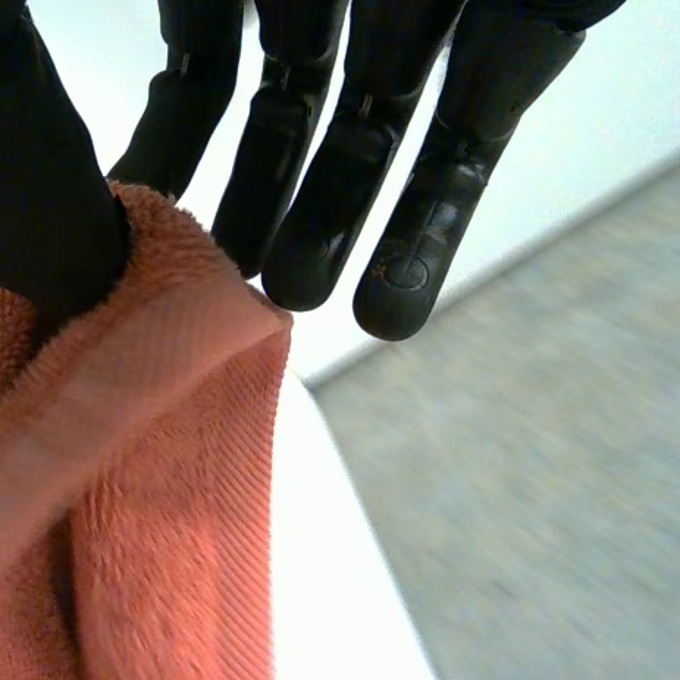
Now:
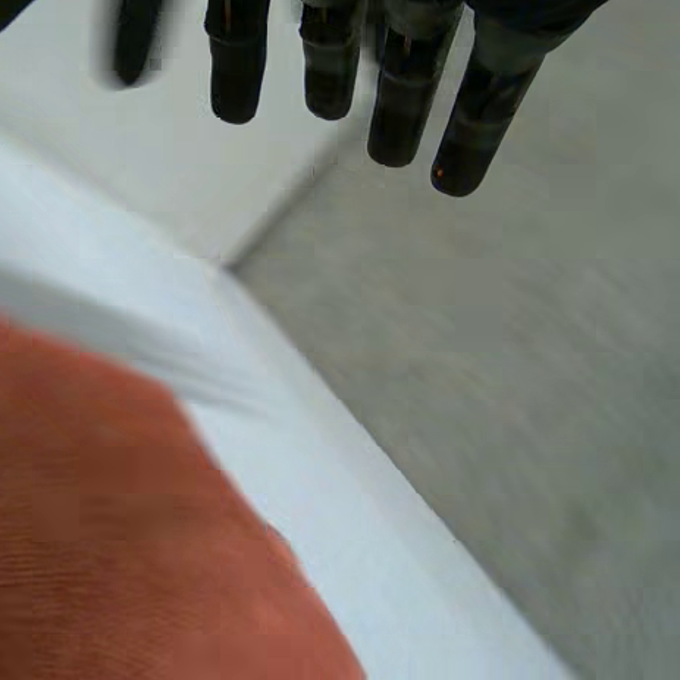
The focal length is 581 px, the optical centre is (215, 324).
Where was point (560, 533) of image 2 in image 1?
out of view
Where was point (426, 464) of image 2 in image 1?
out of view
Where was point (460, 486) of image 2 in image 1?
out of view
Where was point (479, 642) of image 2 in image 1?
out of view
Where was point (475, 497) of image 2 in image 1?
out of view
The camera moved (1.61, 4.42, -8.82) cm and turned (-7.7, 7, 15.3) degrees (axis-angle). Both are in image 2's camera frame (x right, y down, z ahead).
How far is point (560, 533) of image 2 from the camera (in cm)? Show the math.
Match in image 1: out of view, so can't triangulate
Depth ≈ 58.2 cm
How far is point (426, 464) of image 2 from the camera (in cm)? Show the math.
Match in image 1: out of view, so can't triangulate
Depth ≈ 69.0 cm
